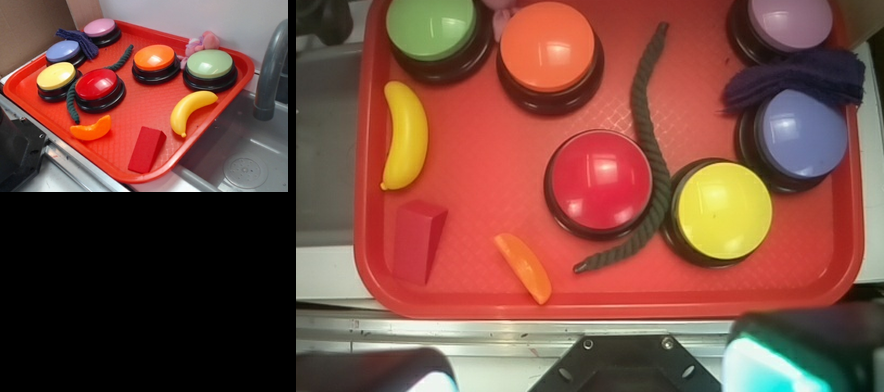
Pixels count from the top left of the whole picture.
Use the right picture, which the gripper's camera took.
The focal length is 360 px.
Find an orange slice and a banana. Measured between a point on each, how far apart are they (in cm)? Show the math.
Orange slice: at (525, 266), depth: about 26.3 cm
Banana: at (405, 135), depth: about 27.1 cm
Offset across the image: about 13.9 cm
Depth offset = 27.1 - 26.3 = 0.8 cm
Distance = sqrt(offset across the image^2 + depth offset^2) = sqrt(13.9^2 + 0.8^2) = 13.9 cm
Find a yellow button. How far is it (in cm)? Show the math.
Position in the image: (720, 210)
Opposite edges: (689, 176), (759, 245)
Size in pixels = sqrt((759 - 689)^2 + (245 - 176)^2) = 98 px
True size: about 7.3 cm
Distance = focal length * true size / size in pixels = 360 * 7.3 / 98 = 26.8 cm
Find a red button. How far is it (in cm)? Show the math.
Position in the image: (599, 180)
Opposite edges: (566, 228), (629, 139)
Size in pixels = sqrt((629 - 566)^2 + (228 - 139)^2) = 109 px
True size: about 8.2 cm
Distance = focal length * true size / size in pixels = 360 * 8.2 / 109 = 27.1 cm
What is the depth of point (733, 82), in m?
0.287
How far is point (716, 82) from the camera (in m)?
0.298
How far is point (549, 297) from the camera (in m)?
0.281
